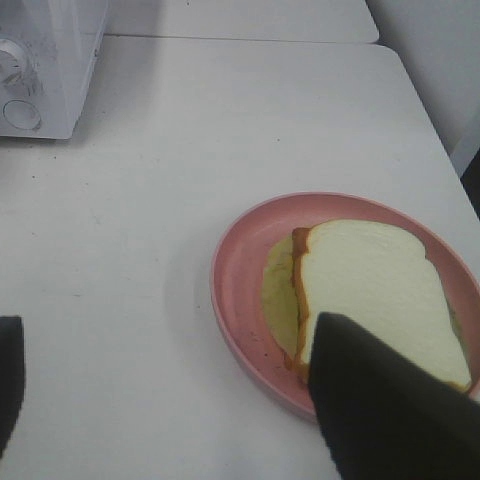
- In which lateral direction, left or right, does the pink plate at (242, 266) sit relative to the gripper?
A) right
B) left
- A) right
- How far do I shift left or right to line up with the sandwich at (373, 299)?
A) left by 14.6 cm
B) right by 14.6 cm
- B) right by 14.6 cm
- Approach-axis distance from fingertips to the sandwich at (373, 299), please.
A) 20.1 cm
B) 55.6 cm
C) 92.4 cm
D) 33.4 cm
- A) 20.1 cm
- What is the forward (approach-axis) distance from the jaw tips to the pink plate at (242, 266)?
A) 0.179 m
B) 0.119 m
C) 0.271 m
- C) 0.271 m
